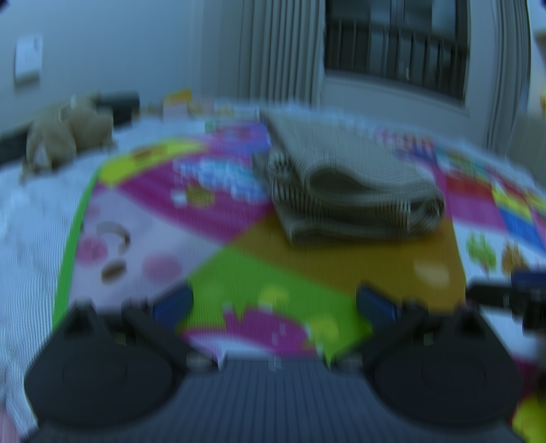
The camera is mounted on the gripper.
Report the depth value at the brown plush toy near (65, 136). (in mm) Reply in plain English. In camera coordinates, the brown plush toy near (65, 136) has a depth of 347 millimeters.
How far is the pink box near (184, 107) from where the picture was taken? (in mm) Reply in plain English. Judging by eye, the pink box near (184, 107) is 822 millimeters from the camera.
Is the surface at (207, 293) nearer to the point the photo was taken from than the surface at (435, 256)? Yes.
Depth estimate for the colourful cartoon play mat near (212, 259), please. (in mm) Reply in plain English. The depth of the colourful cartoon play mat near (212, 259) is 182 millimeters.
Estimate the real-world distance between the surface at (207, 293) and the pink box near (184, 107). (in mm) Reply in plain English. Straight-line distance, the surface at (207, 293) to the pink box near (184, 107): 863 millimeters.
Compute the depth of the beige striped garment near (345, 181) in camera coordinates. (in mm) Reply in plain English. The estimated depth of the beige striped garment near (345, 181) from the camera is 179 millimeters.
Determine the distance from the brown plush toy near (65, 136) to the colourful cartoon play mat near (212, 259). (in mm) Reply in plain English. A straight line from the brown plush toy near (65, 136) to the colourful cartoon play mat near (212, 259) would be 438 millimeters long.
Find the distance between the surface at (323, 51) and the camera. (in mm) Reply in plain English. The z-distance from the camera to the surface at (323, 51) is 1705 millimeters.
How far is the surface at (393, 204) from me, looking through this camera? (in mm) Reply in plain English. Along the camera's viewing axis, the surface at (393, 204) is 190 millimeters out.
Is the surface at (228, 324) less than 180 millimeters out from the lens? Yes.
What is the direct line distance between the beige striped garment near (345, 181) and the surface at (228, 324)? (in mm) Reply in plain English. A straight line from the beige striped garment near (345, 181) to the surface at (228, 324) would be 125 millimeters long.
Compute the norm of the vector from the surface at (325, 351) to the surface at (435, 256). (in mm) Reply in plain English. The Euclidean distance from the surface at (325, 351) to the surface at (435, 256) measures 145 millimeters.
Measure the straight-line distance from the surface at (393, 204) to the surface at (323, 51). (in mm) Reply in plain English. The actual distance between the surface at (393, 204) and the surface at (323, 51) is close to 2081 millimeters.
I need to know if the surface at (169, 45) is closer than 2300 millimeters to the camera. Yes.
